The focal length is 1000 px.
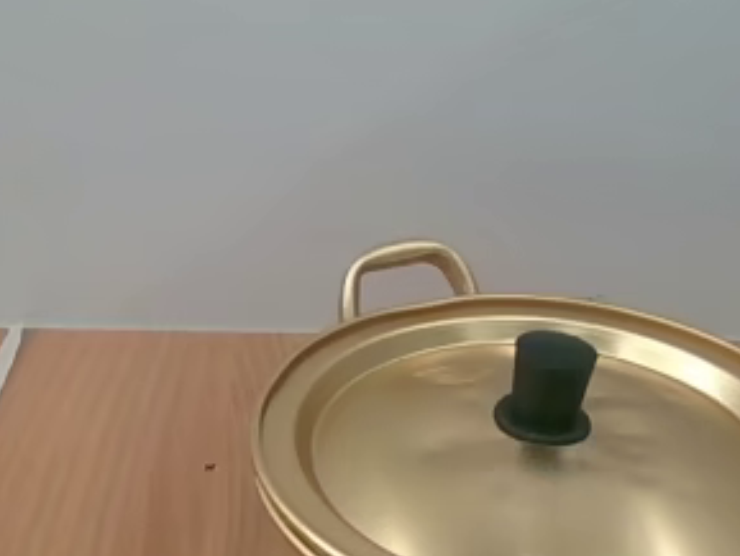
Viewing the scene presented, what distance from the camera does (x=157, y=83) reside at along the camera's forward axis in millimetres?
442

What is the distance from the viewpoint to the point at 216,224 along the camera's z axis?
47.1 centimetres

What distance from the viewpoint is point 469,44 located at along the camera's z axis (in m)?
0.440

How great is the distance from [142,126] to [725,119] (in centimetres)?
26.0

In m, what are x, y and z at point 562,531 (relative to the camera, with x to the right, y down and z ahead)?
(0.048, 0.063, 0.245)

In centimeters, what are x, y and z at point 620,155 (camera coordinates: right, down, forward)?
(11.3, -5.5, 46.4)

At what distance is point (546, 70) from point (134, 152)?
0.186 meters

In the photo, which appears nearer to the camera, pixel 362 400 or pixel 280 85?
pixel 362 400

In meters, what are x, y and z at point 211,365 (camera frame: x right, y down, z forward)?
(-0.075, 0.041, 0.464)

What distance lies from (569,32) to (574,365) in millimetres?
214

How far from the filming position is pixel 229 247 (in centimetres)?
47.6

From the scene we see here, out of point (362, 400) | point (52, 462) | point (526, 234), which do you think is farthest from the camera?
point (526, 234)

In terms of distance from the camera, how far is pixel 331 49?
0.439 m

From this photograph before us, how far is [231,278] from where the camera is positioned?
483 mm

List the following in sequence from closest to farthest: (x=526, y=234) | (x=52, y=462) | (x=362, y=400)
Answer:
(x=362, y=400) < (x=52, y=462) < (x=526, y=234)

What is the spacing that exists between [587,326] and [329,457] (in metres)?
0.115

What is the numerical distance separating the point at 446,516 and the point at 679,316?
0.284 meters

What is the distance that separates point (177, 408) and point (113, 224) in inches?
3.91

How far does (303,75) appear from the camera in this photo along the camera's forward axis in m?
0.443

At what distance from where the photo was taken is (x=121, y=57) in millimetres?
436

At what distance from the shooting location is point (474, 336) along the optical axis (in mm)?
347

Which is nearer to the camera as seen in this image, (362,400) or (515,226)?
(362,400)

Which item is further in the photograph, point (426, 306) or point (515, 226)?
point (515, 226)
